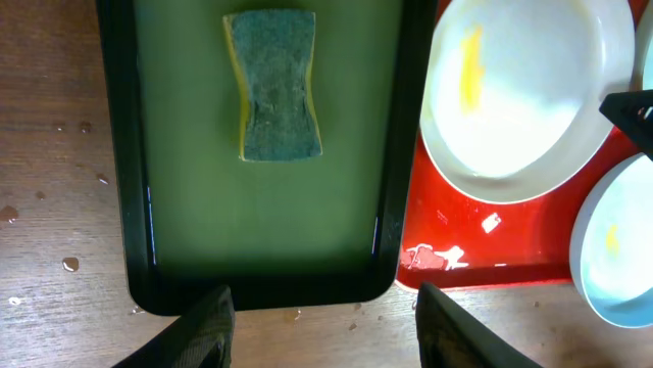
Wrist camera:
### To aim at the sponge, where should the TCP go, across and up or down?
33 mm left, 65 mm up

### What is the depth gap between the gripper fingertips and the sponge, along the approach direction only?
148 mm

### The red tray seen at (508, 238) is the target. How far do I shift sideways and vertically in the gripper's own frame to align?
175 mm right, 113 mm down

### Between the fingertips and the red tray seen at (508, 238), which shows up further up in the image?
the red tray seen at (508, 238)

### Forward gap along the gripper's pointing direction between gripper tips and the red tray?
191 mm

